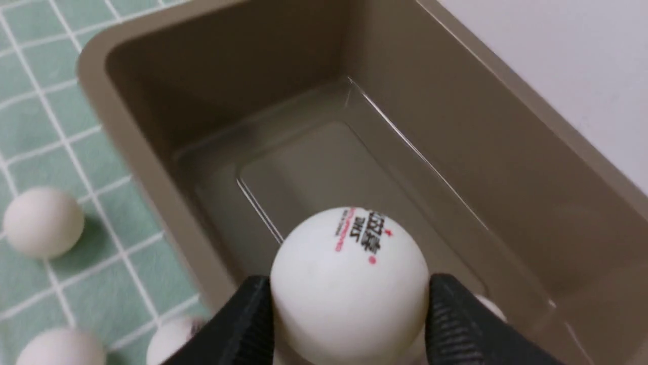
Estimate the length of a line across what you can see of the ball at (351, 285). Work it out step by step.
Physical size ≈ 3.7 cm
Edges: (271, 285), (428, 285)
Apparent size = 428 − 271 = 157 px
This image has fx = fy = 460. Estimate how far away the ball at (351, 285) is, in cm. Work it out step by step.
Distance = focal length × physical size / apparent size = 460 × 3.7 / 157 = 10.8 cm
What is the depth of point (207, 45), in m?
0.287
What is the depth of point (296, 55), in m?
0.341
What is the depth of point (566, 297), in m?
0.304
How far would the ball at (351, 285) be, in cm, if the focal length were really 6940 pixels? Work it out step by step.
Distance = focal length × physical size / apparent size = 6940 × 3.7 / 157 = 163.6 cm
